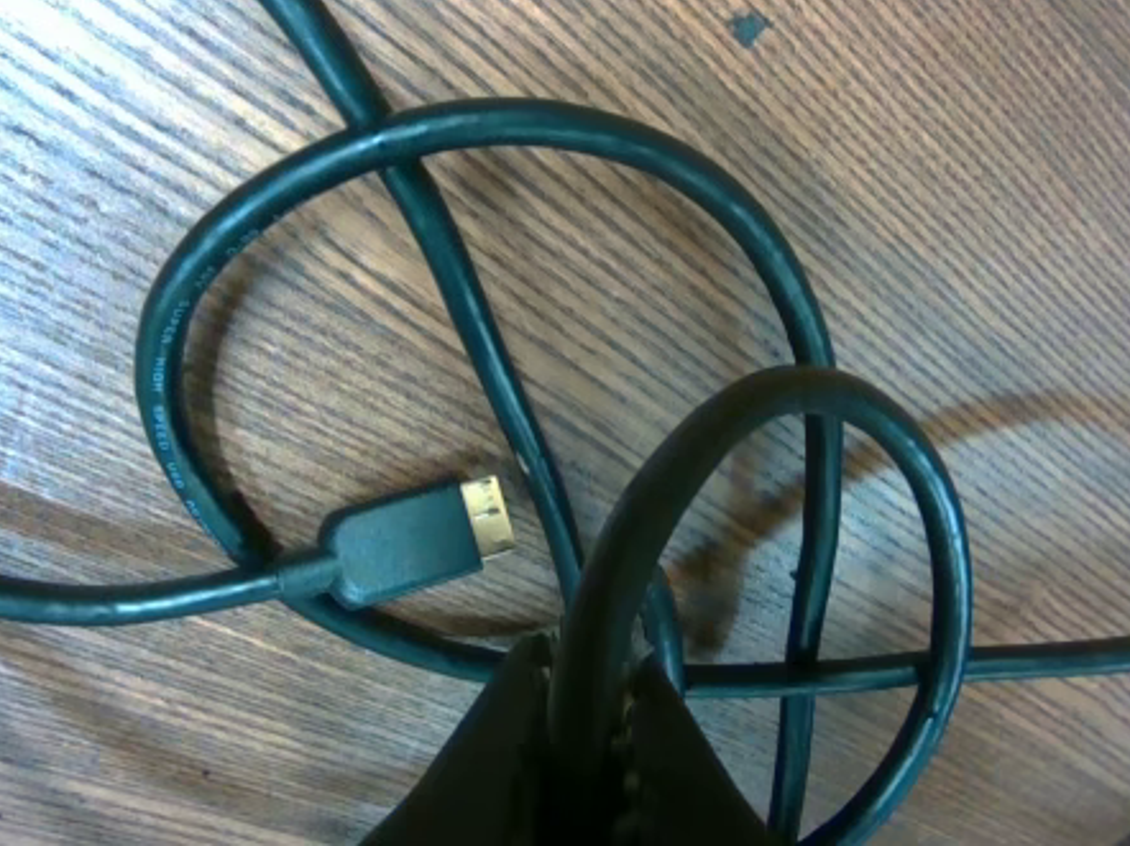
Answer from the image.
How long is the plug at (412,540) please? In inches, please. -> That's around 1 inch.
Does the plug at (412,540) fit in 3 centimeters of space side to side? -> yes
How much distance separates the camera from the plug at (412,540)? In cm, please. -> 12 centimeters.
